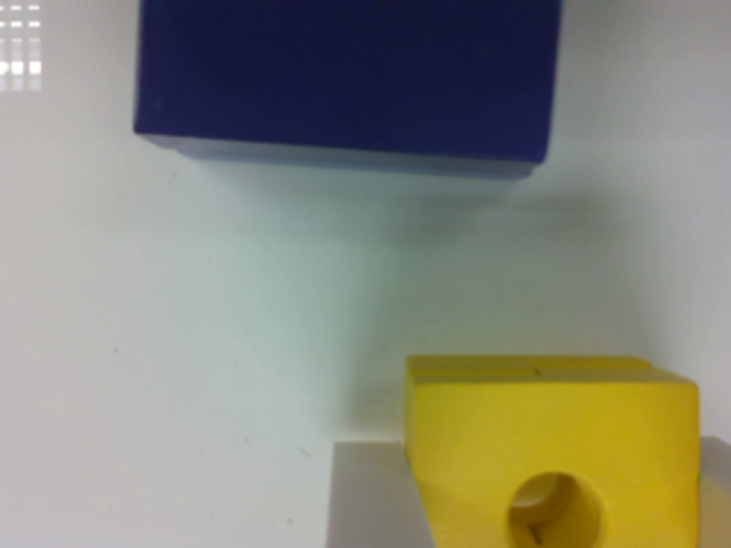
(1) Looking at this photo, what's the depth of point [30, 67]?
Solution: Roughly 16.1 cm.
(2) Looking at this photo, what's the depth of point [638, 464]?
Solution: Roughly 13.0 cm.
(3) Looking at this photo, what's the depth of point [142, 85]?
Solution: Roughly 13.3 cm.
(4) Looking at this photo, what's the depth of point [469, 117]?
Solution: Roughly 13.5 cm.
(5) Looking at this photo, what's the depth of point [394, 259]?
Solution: Roughly 16.4 cm.
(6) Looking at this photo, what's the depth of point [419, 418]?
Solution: Roughly 12.9 cm.
